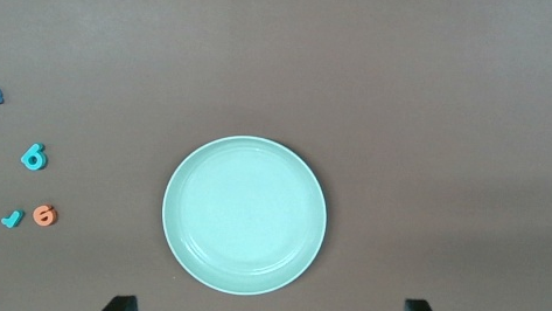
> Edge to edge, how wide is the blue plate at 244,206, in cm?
19.9 centimetres
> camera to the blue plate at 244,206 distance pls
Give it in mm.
565 millimetres
